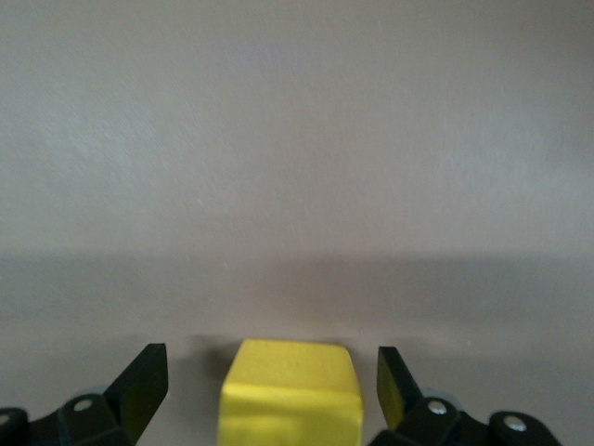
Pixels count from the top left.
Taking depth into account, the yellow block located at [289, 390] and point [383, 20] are 158 mm apart.
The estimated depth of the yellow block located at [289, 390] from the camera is 124 mm.
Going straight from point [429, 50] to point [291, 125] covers 70 mm.
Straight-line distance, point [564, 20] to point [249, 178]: 156 mm.
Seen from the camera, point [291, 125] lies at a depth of 161 mm.
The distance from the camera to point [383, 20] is 159 mm.
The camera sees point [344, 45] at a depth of 159 mm.
